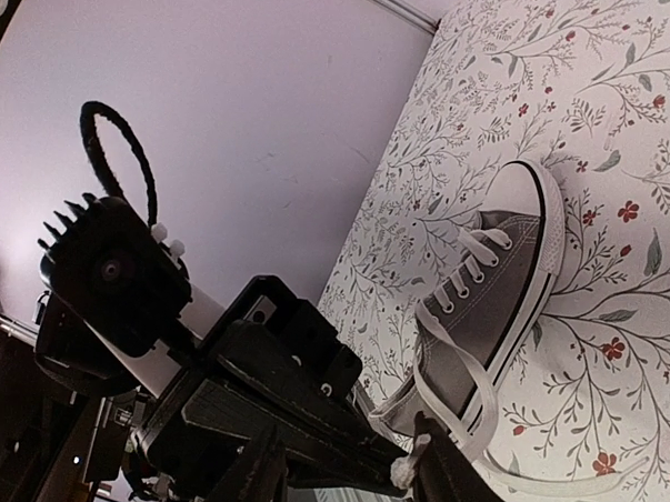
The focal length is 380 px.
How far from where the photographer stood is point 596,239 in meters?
0.229

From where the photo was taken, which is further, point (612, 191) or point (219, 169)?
point (219, 169)

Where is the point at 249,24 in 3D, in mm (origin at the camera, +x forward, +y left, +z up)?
(684, 182, 472)

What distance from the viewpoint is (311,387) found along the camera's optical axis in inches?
4.62

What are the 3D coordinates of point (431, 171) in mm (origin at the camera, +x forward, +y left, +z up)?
(513, -136, 112)

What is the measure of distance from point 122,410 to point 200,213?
0.639 m

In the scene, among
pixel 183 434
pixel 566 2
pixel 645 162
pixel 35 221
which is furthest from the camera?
pixel 35 221

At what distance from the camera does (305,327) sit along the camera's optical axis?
172 mm

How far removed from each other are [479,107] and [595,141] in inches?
8.77

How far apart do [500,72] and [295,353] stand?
443 millimetres

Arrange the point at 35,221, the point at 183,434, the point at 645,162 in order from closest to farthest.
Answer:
the point at 183,434 → the point at 645,162 → the point at 35,221

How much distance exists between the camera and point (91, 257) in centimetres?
9.8

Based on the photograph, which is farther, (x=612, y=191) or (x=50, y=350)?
(x=612, y=191)

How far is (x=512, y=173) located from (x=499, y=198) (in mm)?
24

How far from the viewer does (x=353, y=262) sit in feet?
2.182

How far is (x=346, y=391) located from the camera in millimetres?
171

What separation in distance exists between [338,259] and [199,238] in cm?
29.1

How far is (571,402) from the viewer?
0.201 meters

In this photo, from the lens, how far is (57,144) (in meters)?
0.631

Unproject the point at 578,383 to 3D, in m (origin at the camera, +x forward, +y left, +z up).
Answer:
(0.203, -0.159, -0.088)

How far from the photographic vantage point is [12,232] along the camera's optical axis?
63.4 cm

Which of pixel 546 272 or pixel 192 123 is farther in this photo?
pixel 192 123

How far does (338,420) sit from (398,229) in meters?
0.463
